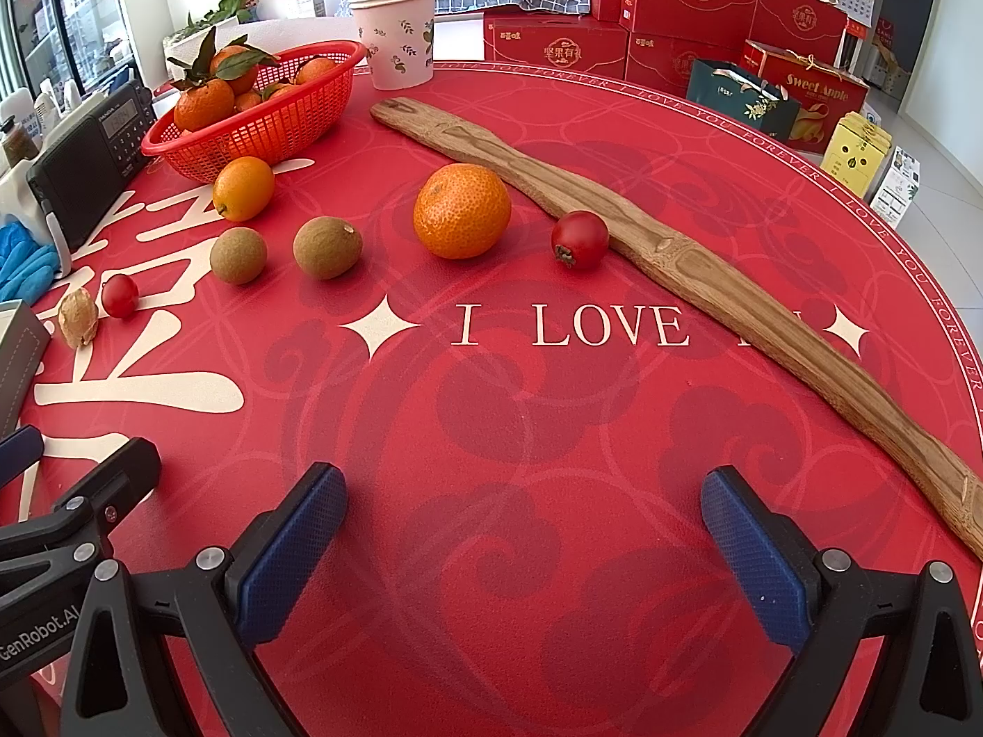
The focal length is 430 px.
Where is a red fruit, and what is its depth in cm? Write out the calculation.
Position in the image: (578, 238)
Edge pixels: (551, 240), (608, 240)
Size in the image = 608 - 551 = 57 px
True size ≈ 2.1 cm
Depth = focal length × true size / size in the image = 430 × 2.1 / 57 = 15.8 cm
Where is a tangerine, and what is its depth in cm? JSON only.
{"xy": [462, 209], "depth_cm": 14.2}
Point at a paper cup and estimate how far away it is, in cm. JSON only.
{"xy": [393, 18], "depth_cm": 23.2}
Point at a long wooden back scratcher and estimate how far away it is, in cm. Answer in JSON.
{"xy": [798, 344], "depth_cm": 13.1}
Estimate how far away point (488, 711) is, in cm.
7.6
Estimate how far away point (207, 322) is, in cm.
14.6
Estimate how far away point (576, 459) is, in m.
0.117
